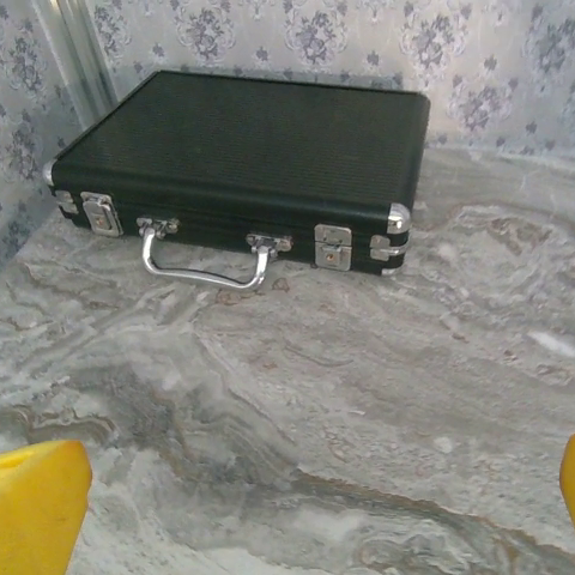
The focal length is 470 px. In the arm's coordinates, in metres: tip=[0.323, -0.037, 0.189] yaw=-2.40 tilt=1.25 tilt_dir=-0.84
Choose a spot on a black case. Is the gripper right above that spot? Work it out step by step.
Black case: at (236, 164)
Going straight down, the gripper lands: below the image
Gap right in the image: about -0.065 m
Gap up in the image: about 0.289 m
Image right, in the arm's axes = (cos(yaw), sin(yaw)) = (cos(-2.40), sin(-2.40)) = (-0.737, -0.675)
Image up, in the arm's axes = (-sin(yaw), cos(yaw)) = (0.675, -0.737)
Move = gap right * image right + gap up * image up = -0.065 * (-0.737, -0.675) + 0.289 * (0.675, -0.737) = (0.243, -0.169) m
Target = tip + move = (0.323, -0.037) + (0.243, -0.169) = (0.566, -0.206) m
Length of the move = sqrt(0.243^2 + (-0.169)^2) = 0.296 m
Lined up (within 0.02 m)? 0.296 >= 0.02, so no
